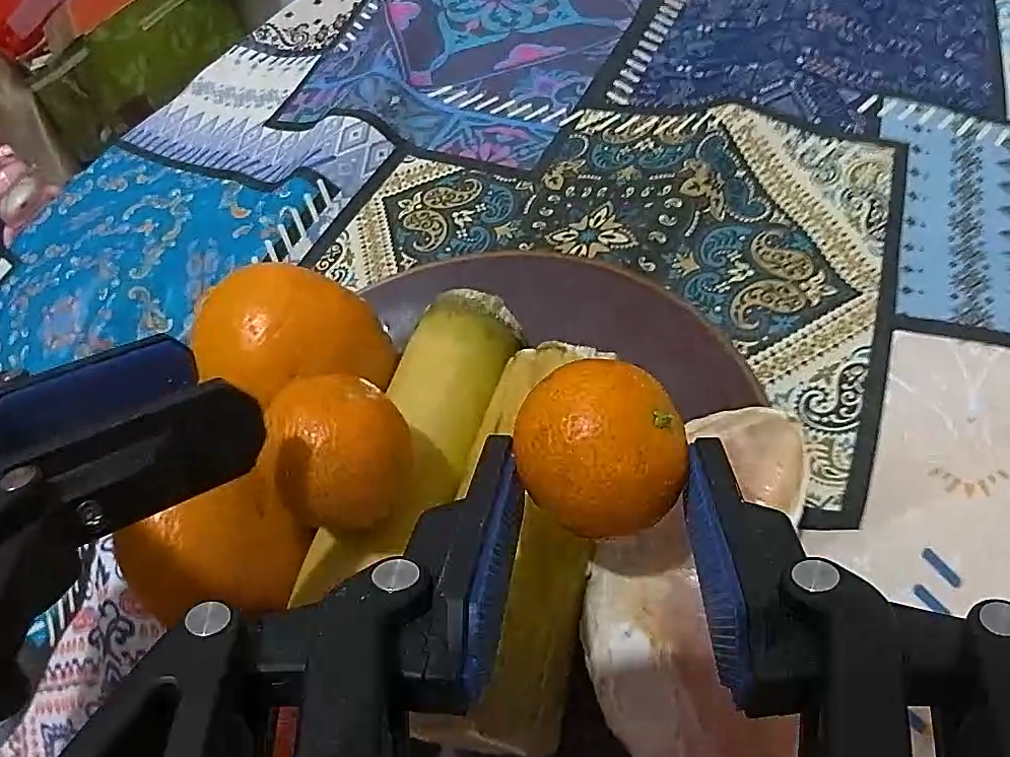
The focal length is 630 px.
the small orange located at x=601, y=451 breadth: 3 centimetres
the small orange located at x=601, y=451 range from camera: 10 centimetres
